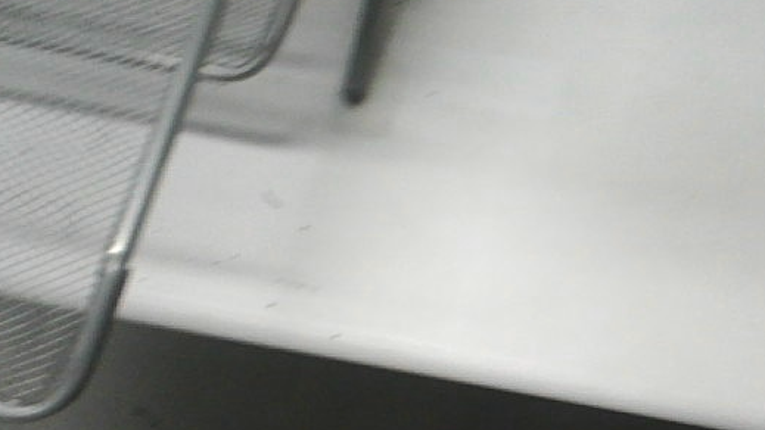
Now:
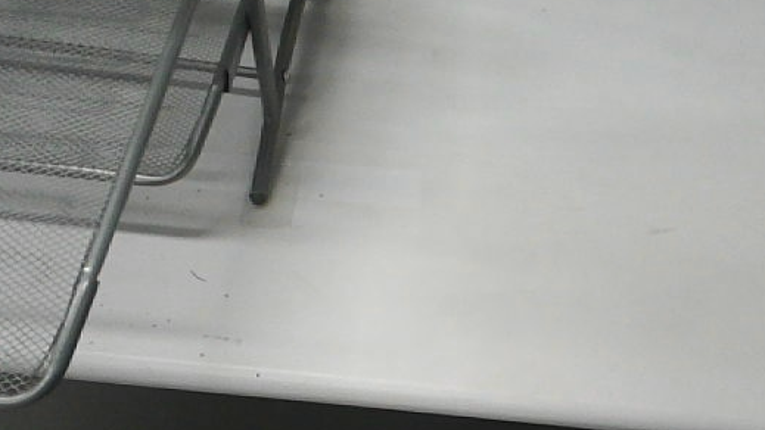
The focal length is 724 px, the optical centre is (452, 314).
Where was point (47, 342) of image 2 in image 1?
[89, 275]
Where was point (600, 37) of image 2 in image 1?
out of view
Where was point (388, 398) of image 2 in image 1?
[492, 377]
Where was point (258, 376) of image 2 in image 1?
[336, 336]
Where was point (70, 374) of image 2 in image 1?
[116, 316]
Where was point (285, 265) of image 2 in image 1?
[372, 193]
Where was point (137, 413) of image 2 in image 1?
hidden
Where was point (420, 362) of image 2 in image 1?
[535, 335]
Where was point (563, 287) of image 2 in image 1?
[728, 245]
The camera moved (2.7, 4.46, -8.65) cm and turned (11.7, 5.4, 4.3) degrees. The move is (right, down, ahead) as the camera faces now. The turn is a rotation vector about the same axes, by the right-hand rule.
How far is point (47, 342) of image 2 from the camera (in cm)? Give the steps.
In image 1: (89, 275)
Lens distortion: small
Without the rotation = (89, 275) rotated by (-11.7, -5.4, -4.3) degrees = (-3, 458)
Parallax in y = 458 - 342 = 116 px
Pixels from centre = 458 - 314 = 144 px
Depth = (focal length * move down - pixels from centre * move ahead) / parallax = (724 * 4.46 - 144 * (-8.65)) / 116 = (3229.04 - (-1245.6)) / 116 = 4474.64 / 116 = 38.6 cm
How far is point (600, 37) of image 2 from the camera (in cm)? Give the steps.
In image 1: out of view, so can't triangulate
Depth by eye: about 52.9 cm
